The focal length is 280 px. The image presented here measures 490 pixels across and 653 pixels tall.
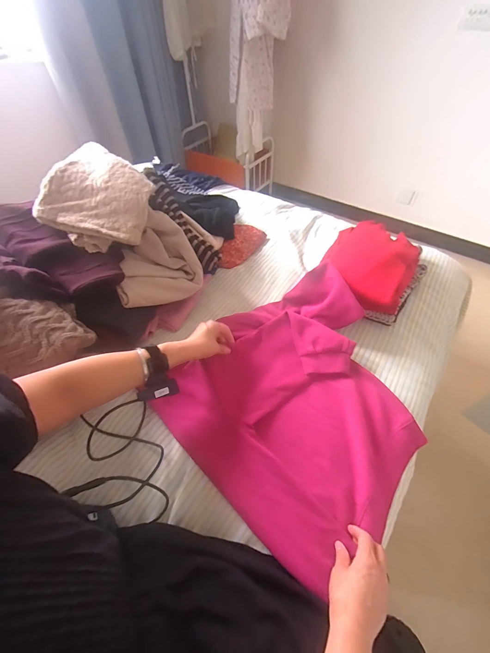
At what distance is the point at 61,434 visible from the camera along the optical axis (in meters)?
0.555

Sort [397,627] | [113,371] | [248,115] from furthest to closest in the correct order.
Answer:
1. [248,115]
2. [397,627]
3. [113,371]

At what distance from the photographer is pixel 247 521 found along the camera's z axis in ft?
1.514

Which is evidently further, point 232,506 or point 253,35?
point 253,35

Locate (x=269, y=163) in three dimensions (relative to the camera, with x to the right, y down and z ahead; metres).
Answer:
(0.173, -1.161, 2.010)

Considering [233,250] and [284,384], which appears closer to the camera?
[284,384]

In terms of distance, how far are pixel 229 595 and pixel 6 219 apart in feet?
2.603

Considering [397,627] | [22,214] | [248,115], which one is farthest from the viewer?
[248,115]

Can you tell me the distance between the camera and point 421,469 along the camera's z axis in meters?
1.236

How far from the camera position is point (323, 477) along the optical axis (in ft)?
1.610

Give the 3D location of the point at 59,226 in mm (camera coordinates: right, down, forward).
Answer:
(-395, -212, 601)

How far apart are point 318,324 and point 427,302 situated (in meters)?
0.328

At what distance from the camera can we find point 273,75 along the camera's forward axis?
5.261 feet

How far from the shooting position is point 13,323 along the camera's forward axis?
46.5 cm

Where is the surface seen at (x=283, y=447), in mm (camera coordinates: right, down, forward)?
(70, 221, 517)

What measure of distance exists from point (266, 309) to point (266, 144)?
169.5 centimetres

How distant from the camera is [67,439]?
1.819ft

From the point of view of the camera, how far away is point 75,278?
56.9 cm

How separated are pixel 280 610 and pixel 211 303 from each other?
602mm

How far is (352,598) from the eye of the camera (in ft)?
1.112

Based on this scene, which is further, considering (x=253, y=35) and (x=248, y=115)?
(x=248, y=115)

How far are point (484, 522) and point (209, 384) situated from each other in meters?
1.185

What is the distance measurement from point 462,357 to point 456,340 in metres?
0.087
